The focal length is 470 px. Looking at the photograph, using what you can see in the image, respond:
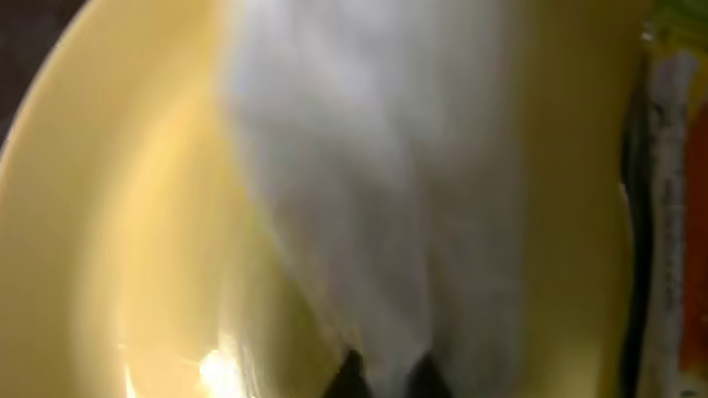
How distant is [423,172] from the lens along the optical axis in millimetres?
91

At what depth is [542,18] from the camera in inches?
3.48

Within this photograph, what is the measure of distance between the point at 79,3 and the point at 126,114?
31 millimetres

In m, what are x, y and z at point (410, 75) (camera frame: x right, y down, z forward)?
(0.011, -0.024, 0.091)

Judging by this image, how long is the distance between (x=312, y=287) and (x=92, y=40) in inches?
2.27

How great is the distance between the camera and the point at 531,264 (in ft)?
0.295

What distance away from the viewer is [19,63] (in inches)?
4.01

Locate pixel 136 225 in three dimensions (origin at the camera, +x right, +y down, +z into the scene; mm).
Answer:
(-43, 5, 96)

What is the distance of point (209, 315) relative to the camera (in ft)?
0.327

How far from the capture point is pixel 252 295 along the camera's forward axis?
98 millimetres

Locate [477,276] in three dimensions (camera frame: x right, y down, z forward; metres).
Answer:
(0.024, 0.015, 0.091)

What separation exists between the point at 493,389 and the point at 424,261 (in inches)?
1.14

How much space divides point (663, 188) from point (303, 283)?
0.069 metres

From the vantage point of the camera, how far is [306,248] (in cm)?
9.4

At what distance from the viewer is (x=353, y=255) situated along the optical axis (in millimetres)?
92

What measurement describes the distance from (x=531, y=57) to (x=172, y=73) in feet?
0.220

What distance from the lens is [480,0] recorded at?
3.51 inches
